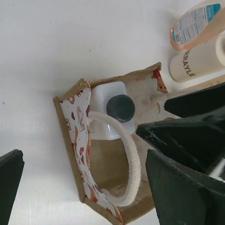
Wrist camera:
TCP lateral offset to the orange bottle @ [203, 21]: 0.244 m right.
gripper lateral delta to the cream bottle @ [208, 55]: 0.244 m right.
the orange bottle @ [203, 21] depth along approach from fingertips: 0.369 m.
